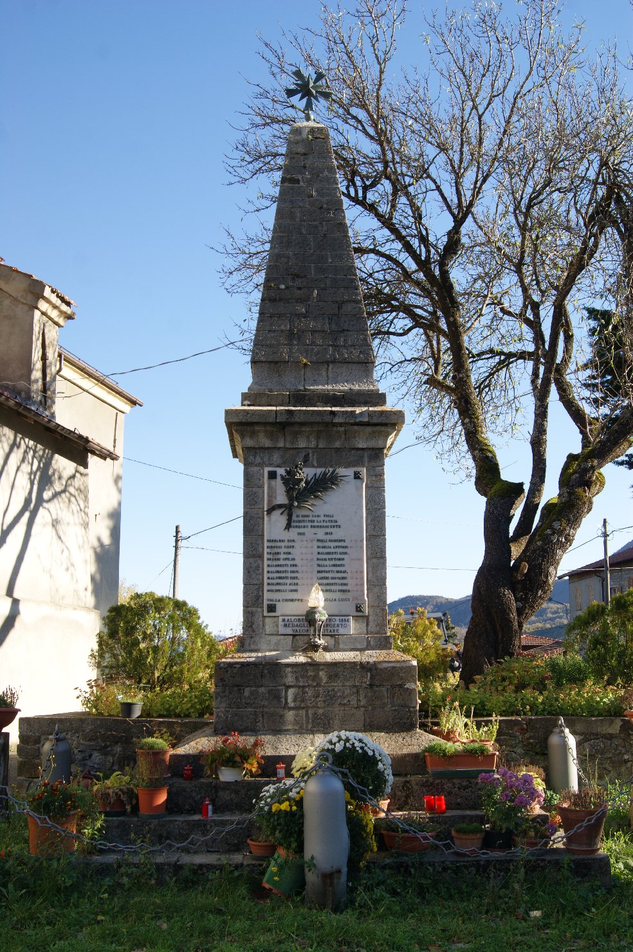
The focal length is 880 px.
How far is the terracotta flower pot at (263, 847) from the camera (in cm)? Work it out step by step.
Opposite edges: (247, 843), (276, 849)
Real span ≈ 21.8 cm
Span in pixels = √((276 - 247)² + (849 - 843)²) = 30 px
Distance = focal length · real span / span in pixels = 880 · 21.8 / 30 = 639.5 cm
